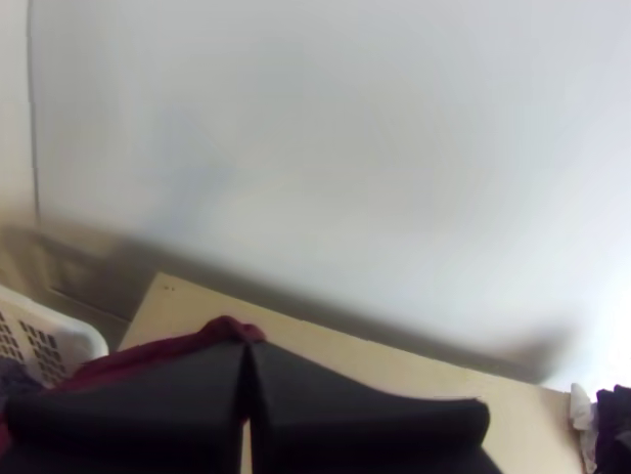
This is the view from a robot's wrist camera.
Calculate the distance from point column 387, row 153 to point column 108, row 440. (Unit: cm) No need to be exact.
Best guess: 53 centimetres.

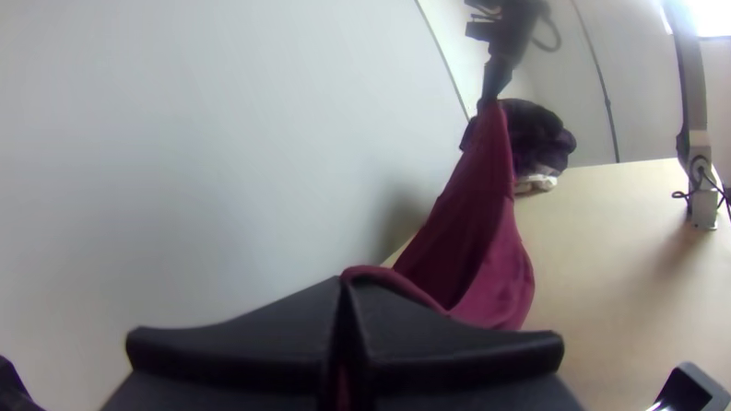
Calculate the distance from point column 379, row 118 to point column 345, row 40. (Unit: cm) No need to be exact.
Best guess: 26 centimetres.

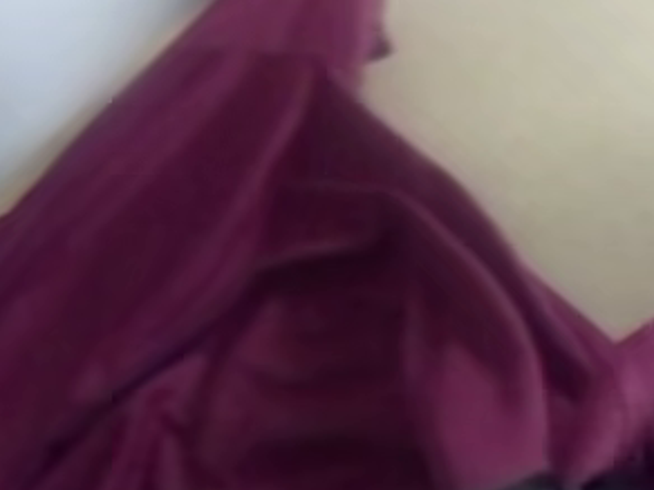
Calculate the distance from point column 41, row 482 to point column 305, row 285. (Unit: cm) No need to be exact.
Best guess: 16 centimetres.

